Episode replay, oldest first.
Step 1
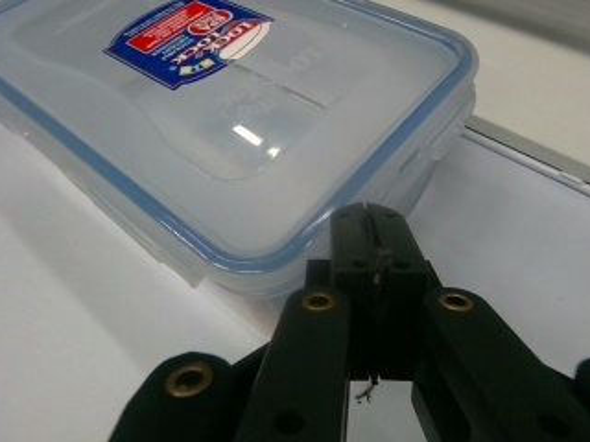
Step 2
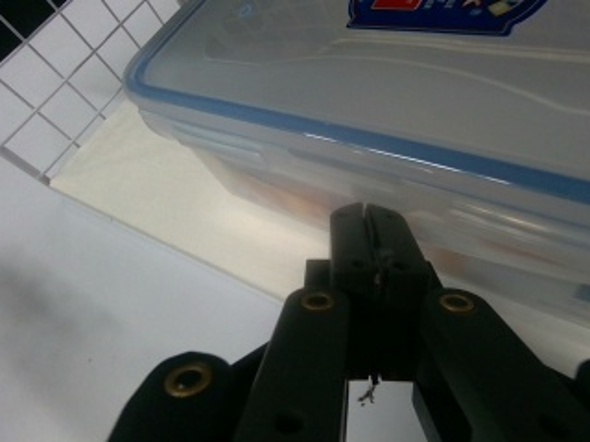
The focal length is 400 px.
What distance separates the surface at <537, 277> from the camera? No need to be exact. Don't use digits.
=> nine centimetres
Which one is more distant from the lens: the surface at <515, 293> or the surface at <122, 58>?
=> the surface at <122, 58>
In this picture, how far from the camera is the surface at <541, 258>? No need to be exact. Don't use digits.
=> eight centimetres
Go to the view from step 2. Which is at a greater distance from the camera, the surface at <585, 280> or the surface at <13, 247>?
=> the surface at <13, 247>
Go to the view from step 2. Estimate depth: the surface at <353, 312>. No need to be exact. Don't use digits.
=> eight centimetres
